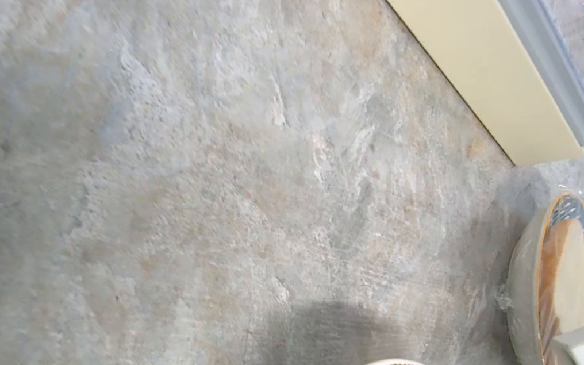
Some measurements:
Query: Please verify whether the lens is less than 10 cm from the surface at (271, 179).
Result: no
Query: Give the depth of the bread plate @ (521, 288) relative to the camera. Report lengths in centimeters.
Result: 34.4 cm
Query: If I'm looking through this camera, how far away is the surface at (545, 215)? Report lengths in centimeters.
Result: 36.3 cm
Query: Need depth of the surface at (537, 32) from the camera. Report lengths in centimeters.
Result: 29.9 cm
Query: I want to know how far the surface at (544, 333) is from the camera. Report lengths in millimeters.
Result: 331 mm
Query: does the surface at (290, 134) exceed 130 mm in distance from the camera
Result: yes
